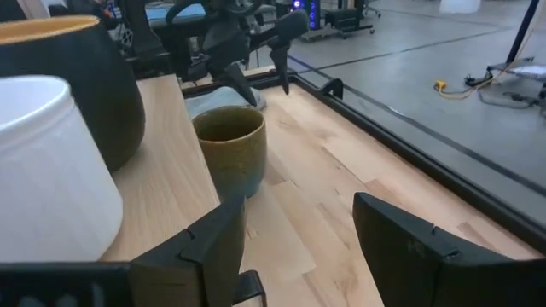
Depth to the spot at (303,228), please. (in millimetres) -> Approximately 355 millimetres.
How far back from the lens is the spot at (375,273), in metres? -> Close to 0.088 metres.
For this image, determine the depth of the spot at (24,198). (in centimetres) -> About 10.1 centimetres from the camera.
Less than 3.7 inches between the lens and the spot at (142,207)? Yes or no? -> No
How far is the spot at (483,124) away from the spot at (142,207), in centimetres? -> I get 268.8 centimetres.
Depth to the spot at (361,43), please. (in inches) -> Close to 168.9 inches.
